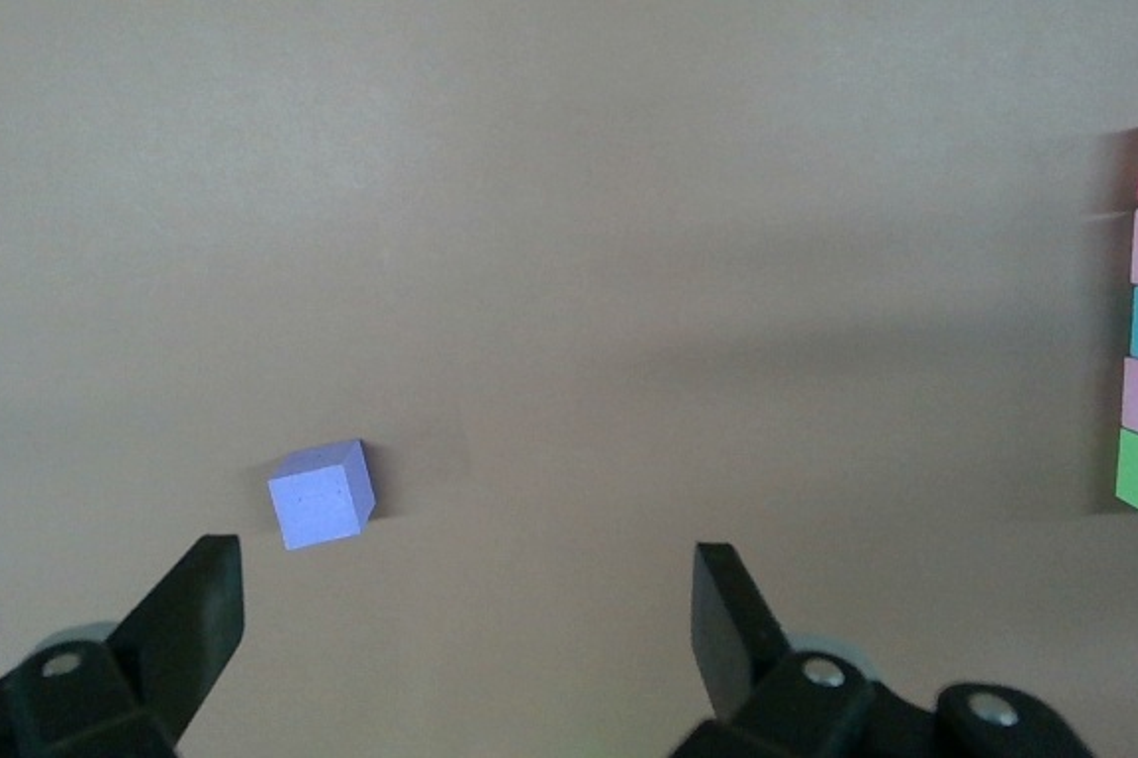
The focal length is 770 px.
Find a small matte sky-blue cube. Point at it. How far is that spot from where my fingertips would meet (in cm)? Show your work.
Where the fingertips would meet: pixel (468, 581), depth ≈ 16.4 cm
Small matte sky-blue cube: pixel (319, 489), depth ≈ 59.2 cm
Forward = object depth - fingertip depth = 59.2 - 16.4 = 42.8 cm
Right of the fingertips ≈ -14.2 cm
Down from the fingertips ≈ 9.1 cm
Total distance = √(forward² + right² + down²) = √(42.8² + (-14.2)² + 9.1²) = 46.0 cm
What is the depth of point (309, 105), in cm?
60.6
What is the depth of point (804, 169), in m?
0.607
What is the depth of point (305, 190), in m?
0.616
